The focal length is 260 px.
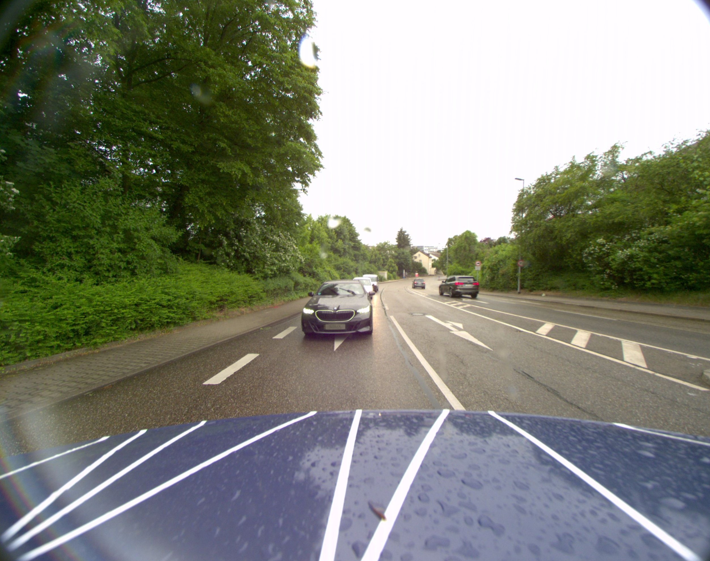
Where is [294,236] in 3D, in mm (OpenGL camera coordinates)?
(-5080, 3710, -21823)

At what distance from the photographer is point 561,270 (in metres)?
20.2

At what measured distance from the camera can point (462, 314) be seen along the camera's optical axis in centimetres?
1121

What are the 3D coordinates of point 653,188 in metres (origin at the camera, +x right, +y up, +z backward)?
(16.89, 5.20, -14.30)

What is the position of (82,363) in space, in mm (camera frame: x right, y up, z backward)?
(-5192, -1584, -5019)

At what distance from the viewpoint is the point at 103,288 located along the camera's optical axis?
243 inches

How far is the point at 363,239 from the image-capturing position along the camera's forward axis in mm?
64386

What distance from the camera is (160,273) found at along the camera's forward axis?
8.84 m

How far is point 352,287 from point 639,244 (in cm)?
1499

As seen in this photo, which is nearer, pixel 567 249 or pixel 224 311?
pixel 224 311

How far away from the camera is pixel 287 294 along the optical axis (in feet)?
49.3

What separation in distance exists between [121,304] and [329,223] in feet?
150

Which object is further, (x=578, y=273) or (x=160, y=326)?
(x=578, y=273)

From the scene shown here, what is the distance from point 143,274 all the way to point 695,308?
2059 centimetres

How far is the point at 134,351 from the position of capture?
5.85m

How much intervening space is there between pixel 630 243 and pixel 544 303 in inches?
206

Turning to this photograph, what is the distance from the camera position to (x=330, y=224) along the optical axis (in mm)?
51002

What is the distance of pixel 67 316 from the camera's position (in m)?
5.00

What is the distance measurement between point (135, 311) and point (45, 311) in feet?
5.06

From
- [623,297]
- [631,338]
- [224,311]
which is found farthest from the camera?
[623,297]

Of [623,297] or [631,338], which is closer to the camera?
[631,338]

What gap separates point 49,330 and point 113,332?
1158 mm

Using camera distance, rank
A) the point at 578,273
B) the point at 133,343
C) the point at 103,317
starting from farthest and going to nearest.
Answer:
the point at 578,273 → the point at 133,343 → the point at 103,317
